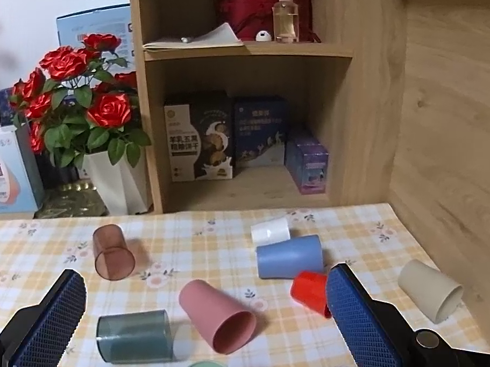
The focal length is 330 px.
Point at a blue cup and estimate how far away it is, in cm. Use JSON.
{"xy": [284, 260], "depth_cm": 50.7}
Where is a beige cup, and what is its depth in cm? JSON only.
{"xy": [433, 291], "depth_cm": 38.9}
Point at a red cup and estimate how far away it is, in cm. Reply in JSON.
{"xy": [308, 286], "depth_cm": 45.2}
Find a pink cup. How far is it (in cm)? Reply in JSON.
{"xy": [218, 308], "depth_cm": 40.3}
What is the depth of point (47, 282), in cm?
54.8
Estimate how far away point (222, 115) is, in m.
0.851
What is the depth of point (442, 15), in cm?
41.1
